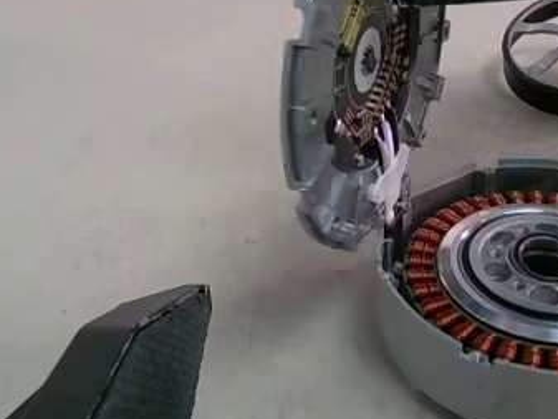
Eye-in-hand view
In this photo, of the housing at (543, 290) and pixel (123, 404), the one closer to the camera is pixel (123, 404).
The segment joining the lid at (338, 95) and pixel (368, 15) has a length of 2 cm.
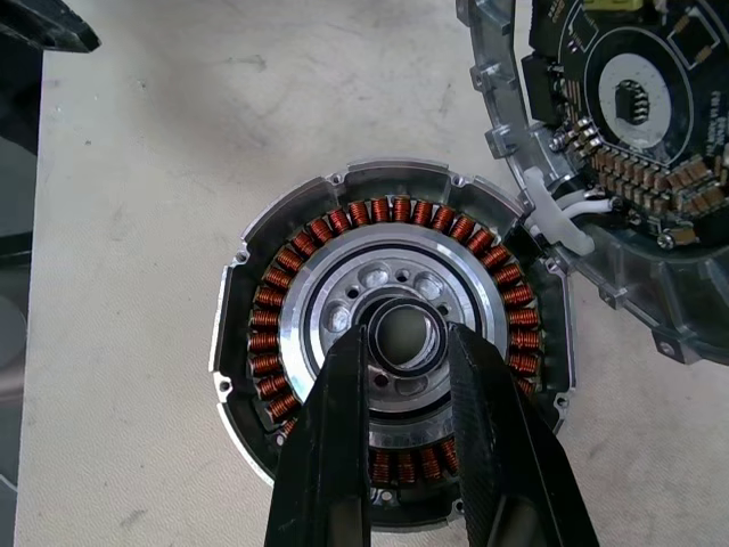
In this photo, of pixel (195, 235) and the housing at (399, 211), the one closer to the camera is the housing at (399, 211).
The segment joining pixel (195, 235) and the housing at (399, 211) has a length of 7 cm.
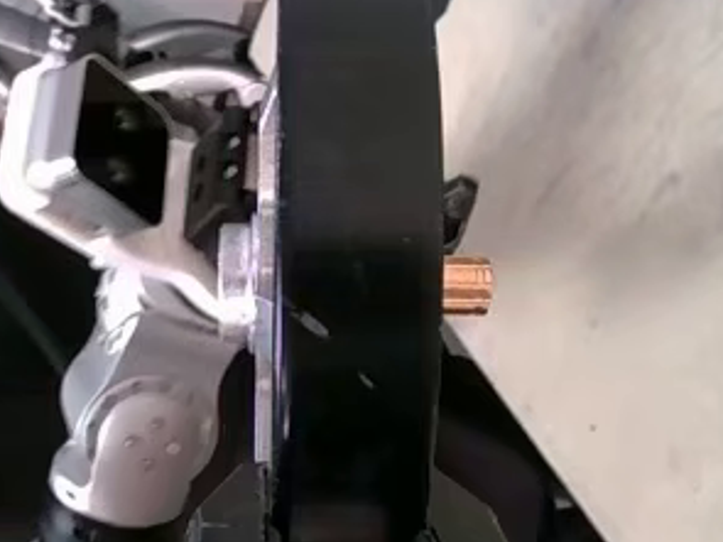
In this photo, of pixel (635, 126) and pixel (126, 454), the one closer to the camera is pixel (635, 126).
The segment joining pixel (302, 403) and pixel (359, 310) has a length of 1 cm.
